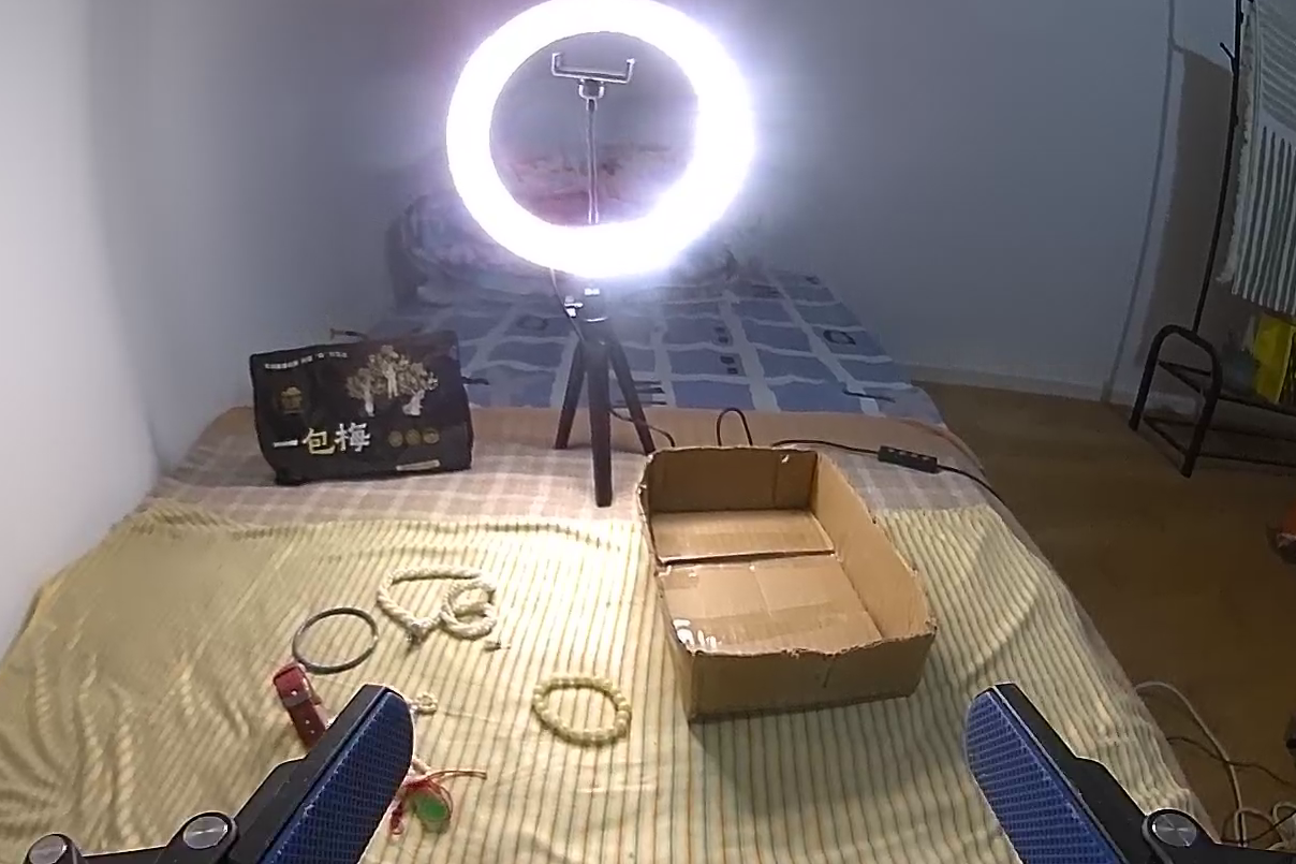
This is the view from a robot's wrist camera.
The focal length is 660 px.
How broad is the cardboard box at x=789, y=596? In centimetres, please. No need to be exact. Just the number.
19
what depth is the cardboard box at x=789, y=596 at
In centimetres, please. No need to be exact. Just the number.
51
